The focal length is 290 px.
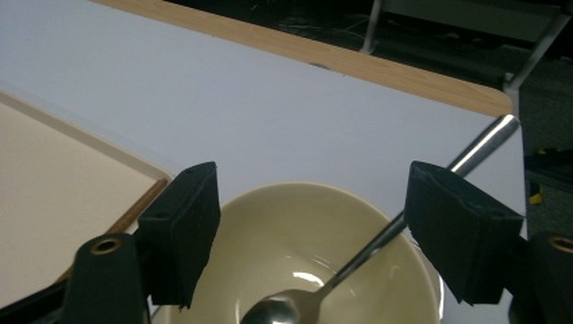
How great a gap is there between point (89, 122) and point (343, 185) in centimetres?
26.2

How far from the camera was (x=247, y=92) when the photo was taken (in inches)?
13.36

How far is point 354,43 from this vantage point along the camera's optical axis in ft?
5.646

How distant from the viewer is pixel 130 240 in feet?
0.212

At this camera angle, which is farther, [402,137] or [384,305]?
[402,137]

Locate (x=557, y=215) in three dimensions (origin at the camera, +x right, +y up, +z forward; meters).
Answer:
(0.968, -0.186, 1.036)

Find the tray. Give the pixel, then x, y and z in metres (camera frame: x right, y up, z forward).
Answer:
[61, 188], at (-0.187, -0.021, 0.243)

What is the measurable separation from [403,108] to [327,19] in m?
1.813

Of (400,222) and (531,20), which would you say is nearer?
(400,222)

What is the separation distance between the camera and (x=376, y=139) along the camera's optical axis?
0.296m

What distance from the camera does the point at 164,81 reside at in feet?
1.140

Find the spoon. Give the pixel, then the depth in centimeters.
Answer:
(377, 243), 15.4 centimeters

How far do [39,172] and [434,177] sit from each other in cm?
30.7

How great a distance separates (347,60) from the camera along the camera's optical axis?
0.431 meters

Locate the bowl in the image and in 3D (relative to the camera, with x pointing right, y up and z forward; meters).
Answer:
(304,228), at (0.012, -0.042, 0.186)

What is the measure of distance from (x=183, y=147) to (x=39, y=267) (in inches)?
5.42

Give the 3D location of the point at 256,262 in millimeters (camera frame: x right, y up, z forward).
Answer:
(-19, -64, 187)

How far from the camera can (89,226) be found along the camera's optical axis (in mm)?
221

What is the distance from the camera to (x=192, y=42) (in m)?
0.408

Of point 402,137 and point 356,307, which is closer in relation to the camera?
point 356,307
